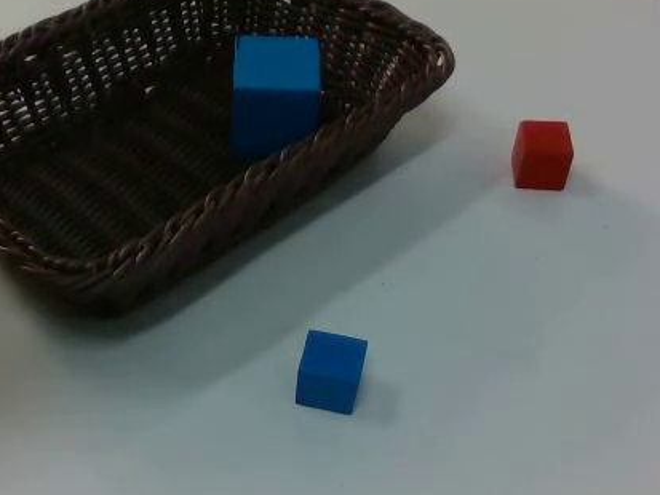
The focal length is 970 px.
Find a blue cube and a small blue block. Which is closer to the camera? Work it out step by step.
Blue cube: at (275, 109), depth ≈ 56.0 cm
Small blue block: at (333, 360), depth ≈ 46.1 cm
Compare the depths: 46.1 < 56.0
Closer to the camera: small blue block
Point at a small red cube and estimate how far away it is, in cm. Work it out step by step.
Pixel: (542, 152)
Edges: (542, 122), (542, 189)
Apparent size = 189 − 122 = 67 px
Actual size ≈ 3.9 cm
Depth = focal length × actual size / apparent size = 970 × 3.9 / 67 = 56.5 cm
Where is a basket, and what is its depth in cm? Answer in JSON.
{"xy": [77, 136], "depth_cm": 61.1}
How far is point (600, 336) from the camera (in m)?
0.510
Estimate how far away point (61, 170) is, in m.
0.590
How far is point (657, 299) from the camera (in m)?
0.527
